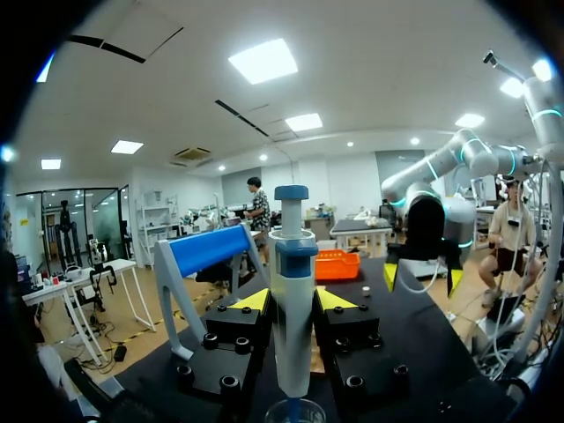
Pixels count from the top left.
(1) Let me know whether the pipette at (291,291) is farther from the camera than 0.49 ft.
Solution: no
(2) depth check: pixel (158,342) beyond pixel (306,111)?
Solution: no
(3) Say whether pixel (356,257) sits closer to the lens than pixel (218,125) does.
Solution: yes
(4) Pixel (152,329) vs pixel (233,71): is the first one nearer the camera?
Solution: yes
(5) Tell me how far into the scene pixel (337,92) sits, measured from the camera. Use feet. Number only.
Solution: 7.1
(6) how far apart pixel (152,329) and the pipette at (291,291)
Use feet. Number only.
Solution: 6.9
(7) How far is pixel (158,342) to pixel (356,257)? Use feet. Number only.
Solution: 6.0
